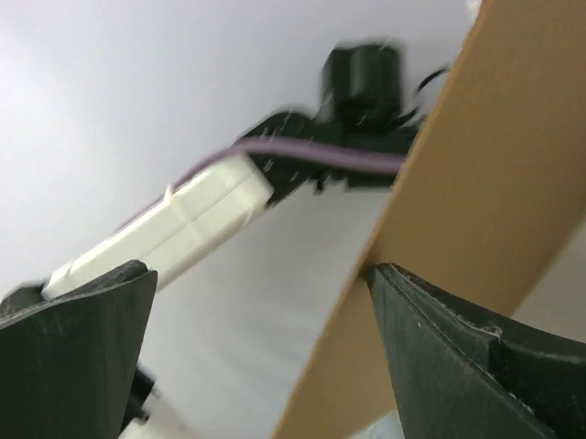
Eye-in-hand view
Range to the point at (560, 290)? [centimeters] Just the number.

35

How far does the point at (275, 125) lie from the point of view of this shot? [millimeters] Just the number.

304

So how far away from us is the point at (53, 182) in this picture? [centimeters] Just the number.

49

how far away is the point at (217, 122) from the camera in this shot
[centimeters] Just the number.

46

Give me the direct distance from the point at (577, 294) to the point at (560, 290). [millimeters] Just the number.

17

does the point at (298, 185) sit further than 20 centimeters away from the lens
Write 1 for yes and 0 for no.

1

